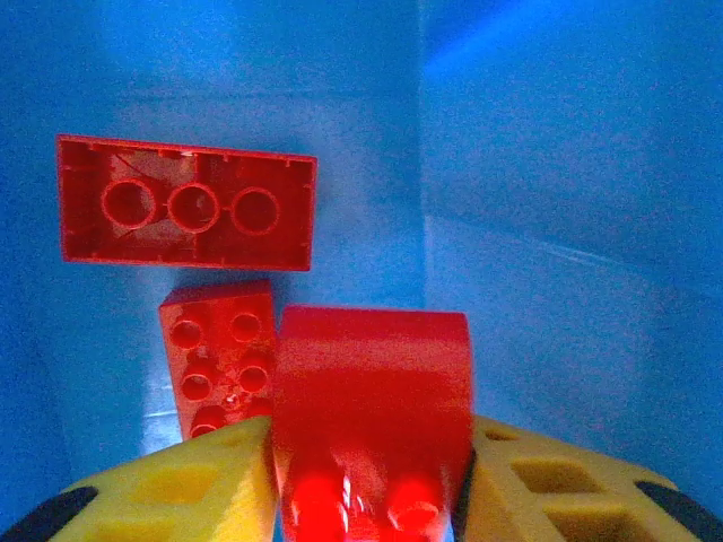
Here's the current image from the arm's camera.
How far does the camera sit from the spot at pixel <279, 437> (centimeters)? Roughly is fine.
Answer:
7 centimeters
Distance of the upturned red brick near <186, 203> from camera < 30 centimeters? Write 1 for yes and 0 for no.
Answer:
1
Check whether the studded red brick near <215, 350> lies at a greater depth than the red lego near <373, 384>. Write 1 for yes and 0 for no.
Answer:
1
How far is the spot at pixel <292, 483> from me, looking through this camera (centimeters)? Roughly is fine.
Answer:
7 centimeters
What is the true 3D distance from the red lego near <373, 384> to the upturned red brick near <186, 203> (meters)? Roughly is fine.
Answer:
0.08 meters
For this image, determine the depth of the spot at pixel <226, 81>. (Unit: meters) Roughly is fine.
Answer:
0.13 meters
